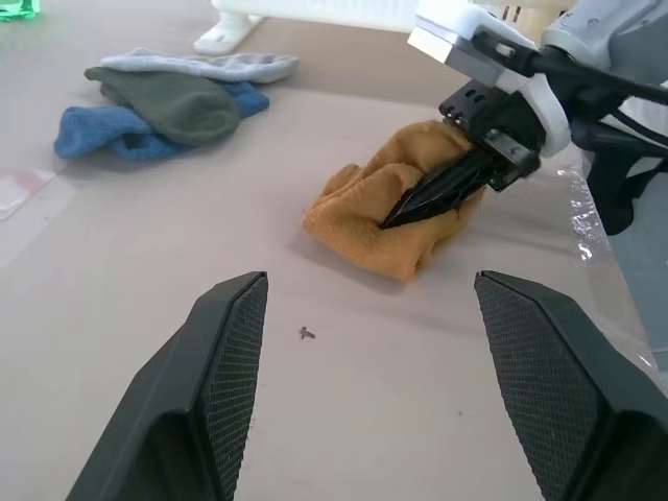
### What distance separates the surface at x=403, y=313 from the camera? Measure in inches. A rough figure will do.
About 9 in

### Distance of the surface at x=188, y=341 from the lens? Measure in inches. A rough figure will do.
About 3 in

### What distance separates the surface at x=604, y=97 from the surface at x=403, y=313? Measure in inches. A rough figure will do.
About 6 in

